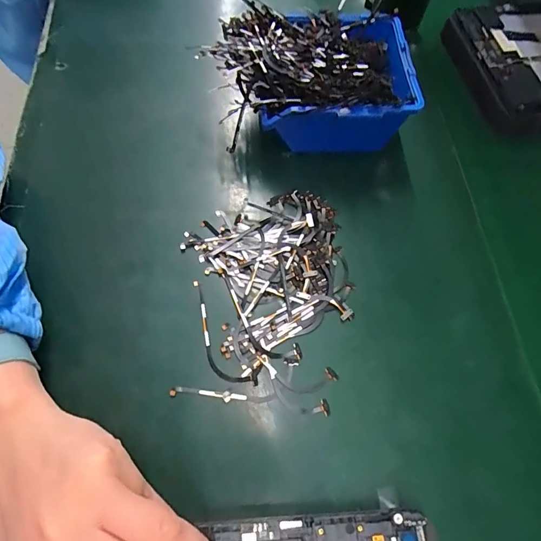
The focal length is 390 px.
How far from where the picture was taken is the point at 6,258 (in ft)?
0.772

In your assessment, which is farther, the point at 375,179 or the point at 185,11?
the point at 185,11

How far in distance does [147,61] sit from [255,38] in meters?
0.130

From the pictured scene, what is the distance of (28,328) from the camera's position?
240mm

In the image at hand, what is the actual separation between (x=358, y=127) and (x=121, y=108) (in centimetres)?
23.6

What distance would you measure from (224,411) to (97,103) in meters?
0.325

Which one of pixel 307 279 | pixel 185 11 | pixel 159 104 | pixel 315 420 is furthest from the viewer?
pixel 185 11

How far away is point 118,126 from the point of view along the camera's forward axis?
15.05 inches

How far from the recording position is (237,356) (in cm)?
27.8

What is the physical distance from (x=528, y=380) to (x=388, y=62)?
0.289 m

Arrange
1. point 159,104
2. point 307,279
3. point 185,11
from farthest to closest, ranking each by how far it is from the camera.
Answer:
point 185,11 → point 159,104 → point 307,279

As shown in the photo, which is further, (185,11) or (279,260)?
(185,11)

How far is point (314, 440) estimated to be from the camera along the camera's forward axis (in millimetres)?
263

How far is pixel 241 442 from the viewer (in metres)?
0.262

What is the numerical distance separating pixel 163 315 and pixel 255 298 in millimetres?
69

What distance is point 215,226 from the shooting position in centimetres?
32.1

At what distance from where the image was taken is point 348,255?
318 millimetres

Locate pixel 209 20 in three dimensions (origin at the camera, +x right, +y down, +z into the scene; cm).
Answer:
(-8.0, -32.6, 50.8)

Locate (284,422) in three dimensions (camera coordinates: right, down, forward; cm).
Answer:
(0.9, 10.4, 26.5)

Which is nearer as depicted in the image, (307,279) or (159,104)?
(307,279)

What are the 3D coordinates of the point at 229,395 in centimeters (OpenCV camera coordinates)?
(-2.8, 8.5, 26.6)

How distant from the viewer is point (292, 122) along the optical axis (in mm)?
308

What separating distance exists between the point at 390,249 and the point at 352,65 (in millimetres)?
161
